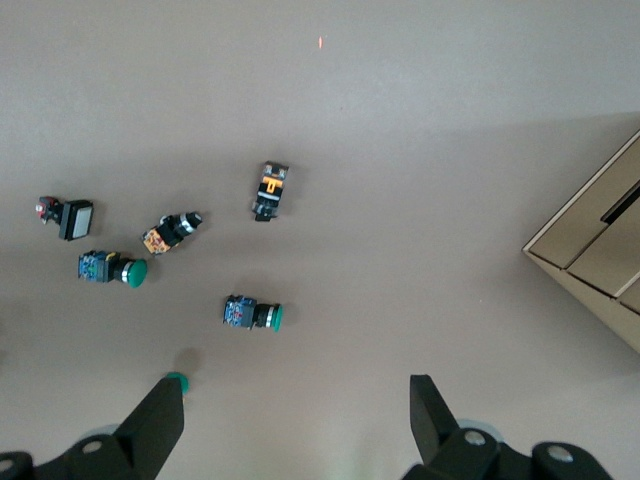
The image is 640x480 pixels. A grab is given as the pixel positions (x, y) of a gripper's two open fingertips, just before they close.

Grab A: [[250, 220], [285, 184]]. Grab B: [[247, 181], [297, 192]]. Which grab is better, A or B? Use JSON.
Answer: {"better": "B", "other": "finger_hits_object"}

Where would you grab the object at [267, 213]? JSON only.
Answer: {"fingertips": [[252, 187], [289, 197]]}

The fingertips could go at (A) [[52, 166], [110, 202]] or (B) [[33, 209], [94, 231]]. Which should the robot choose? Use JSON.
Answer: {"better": "B", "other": "misses"}

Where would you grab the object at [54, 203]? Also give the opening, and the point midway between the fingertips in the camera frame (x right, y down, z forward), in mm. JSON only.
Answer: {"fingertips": [[36, 197], [94, 231]], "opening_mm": 82, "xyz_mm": [-338, -35, 506]}

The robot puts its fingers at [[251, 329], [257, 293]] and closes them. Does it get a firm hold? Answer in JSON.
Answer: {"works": true}

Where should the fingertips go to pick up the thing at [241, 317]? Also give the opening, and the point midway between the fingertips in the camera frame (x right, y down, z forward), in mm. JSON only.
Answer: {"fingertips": [[223, 304], [286, 313]], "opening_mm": 90, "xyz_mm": [-96, 96, 551]}

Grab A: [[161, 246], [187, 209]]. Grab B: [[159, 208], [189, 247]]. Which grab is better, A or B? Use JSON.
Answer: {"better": "B", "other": "too_narrow"}

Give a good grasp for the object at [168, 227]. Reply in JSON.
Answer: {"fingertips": [[159, 211], [189, 245]]}

